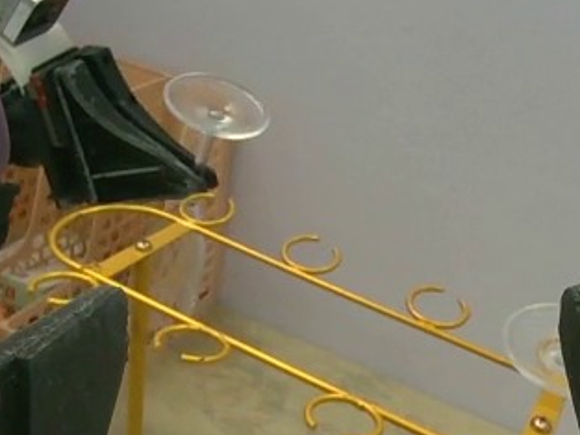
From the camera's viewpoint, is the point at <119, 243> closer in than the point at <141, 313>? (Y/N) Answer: N
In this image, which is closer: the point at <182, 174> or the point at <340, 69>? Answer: point at <182, 174>
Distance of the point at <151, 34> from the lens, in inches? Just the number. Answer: 32.6
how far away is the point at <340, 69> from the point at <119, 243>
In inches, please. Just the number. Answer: 12.7
